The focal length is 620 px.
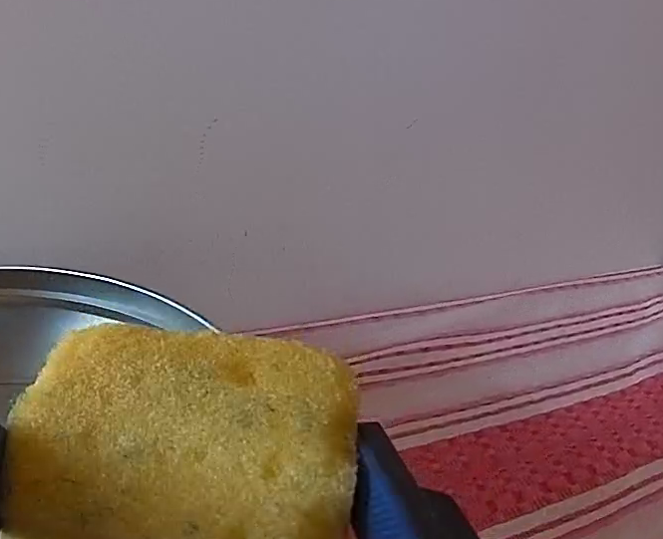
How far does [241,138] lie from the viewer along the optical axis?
0.288 meters

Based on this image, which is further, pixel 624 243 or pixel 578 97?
pixel 624 243

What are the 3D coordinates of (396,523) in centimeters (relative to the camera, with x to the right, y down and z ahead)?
(1.2, 3.8, 8.8)

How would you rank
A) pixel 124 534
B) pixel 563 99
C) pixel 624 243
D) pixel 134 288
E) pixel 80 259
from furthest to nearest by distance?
pixel 624 243
pixel 563 99
pixel 80 259
pixel 134 288
pixel 124 534

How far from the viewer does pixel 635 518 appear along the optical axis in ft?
0.710

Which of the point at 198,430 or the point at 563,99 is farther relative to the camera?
the point at 563,99

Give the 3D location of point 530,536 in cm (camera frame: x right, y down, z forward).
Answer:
(8.1, 9.8, 21.0)

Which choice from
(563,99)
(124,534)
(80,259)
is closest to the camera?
(124,534)

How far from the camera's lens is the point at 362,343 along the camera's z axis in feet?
1.072

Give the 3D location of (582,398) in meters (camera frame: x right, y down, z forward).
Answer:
(0.131, 0.063, 0.291)

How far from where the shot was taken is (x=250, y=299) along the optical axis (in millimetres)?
327

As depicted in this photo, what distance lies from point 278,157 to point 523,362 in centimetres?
16.7

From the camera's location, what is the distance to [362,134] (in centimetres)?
31.0

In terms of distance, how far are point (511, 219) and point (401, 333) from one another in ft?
0.338

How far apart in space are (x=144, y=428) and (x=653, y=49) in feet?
1.325

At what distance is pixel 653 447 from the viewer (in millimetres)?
254

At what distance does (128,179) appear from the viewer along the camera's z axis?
276 millimetres

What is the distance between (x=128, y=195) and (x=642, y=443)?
27.5 cm

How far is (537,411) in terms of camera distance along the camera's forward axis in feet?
0.918

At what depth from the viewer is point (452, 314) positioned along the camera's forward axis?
0.358m

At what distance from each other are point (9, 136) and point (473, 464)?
0.824 ft

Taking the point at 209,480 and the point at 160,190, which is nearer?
the point at 209,480

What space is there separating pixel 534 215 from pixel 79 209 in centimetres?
27.0
